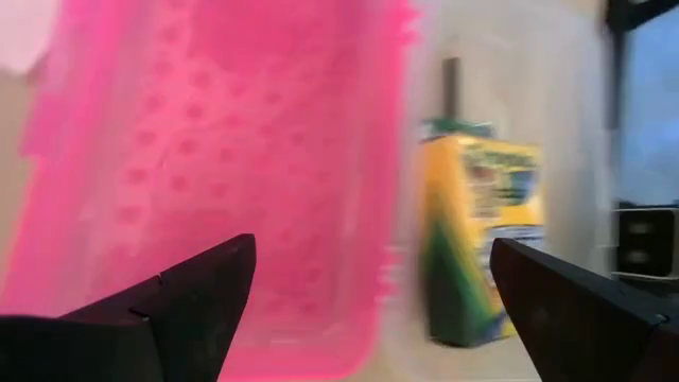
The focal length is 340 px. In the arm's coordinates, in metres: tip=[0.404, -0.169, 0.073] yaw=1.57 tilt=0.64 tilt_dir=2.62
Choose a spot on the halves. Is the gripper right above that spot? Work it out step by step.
Halves: pixel (370, 317)
Going straight down, the gripper lands at: (315, 257)
Gap right in the picture ≈ 0.032 m
Gap up in the picture ≈ -0.032 m
Picture right, in the arm's axes = (cos(yaw), sin(yaw)) = (cos(1.57), sin(1.57)) = (0.001, 1.000)
Picture up, in the arm's axes = (-sin(yaw), cos(yaw)) = (-1.000, 0.001)
Move = gap right × picture right + gap up × picture up = 0.032 × (0.001, 1.000) + (-0.032) × (-1.000, 0.001) = (0.032, 0.032) m
Target = tip + move = (0.404, -0.169) + (0.032, 0.032) = (0.436, -0.137) m
Distance to move = √(0.032² + 0.032²) = 0.045 m
Lined up (within 0.02 m)? 0.045 ≥ 0.02, so no
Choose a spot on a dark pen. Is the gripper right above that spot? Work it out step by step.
Dark pen: pixel (451, 86)
Going straight down, the gripper lands at: (315, 257)
Gap right in the picture ≈ 0.087 m
Gap up in the picture ≈ 0.107 m
Picture right, in the arm's axes = (cos(yaw), sin(yaw)) = (cos(1.57), sin(1.57)) = (0.001, 1.000)
Picture up, in the arm's axes = (-sin(yaw), cos(yaw)) = (-1.000, 0.001)
Move = gap right × picture right + gap up × picture up = 0.087 × (0.001, 1.000) + 0.107 × (-1.000, 0.001) = (-0.107, 0.087) m
Target = tip + move = (0.404, -0.169) + (-0.107, 0.087) = (0.297, -0.082) m
Distance to move = √((-0.107)² + 0.087²) = 0.138 m
Lined up (within 0.02 m)? 0.138 ≥ 0.02, so no
